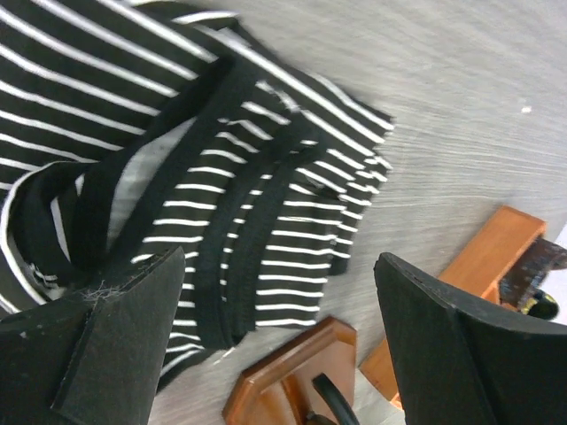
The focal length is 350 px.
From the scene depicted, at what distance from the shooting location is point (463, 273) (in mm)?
388

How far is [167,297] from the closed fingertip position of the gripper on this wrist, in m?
0.048

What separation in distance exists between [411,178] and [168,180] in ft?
0.657

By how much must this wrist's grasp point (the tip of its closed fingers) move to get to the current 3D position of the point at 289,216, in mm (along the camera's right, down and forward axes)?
(5, -16, 52)

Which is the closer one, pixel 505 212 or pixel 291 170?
pixel 291 170

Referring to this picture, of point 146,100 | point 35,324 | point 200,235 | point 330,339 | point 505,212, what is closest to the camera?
point 35,324

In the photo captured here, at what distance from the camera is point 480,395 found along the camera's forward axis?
2.77 inches

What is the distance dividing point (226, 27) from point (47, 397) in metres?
0.130

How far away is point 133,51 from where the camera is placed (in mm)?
120

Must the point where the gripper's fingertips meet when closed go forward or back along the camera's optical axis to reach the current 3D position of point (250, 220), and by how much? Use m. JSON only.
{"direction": "forward", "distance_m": 0.039}

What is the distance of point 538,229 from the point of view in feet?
1.243

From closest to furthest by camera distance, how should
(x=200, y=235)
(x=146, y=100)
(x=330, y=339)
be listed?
(x=146, y=100) < (x=200, y=235) < (x=330, y=339)

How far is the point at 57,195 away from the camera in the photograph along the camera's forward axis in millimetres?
124

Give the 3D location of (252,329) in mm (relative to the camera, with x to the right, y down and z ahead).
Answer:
(-19, 70, 209)

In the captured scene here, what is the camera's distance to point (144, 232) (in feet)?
0.481

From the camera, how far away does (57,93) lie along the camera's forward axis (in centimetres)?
11.7

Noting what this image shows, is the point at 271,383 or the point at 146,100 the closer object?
the point at 146,100

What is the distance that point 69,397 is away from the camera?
2.75 inches

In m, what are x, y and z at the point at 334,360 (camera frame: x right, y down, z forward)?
(0.046, 0.134, 0.316)

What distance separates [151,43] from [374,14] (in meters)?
0.124

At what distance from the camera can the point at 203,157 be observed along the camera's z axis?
14.9 centimetres

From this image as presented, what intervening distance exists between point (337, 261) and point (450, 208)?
168mm

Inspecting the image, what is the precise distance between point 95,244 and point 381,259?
11.4 centimetres

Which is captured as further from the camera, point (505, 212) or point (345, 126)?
point (505, 212)

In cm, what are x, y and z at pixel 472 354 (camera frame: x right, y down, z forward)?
(4.0, 3.0, 7.3)

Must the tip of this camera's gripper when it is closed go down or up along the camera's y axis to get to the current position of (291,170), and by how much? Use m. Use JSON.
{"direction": "up", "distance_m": 0.040}

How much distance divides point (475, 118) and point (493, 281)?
186 mm
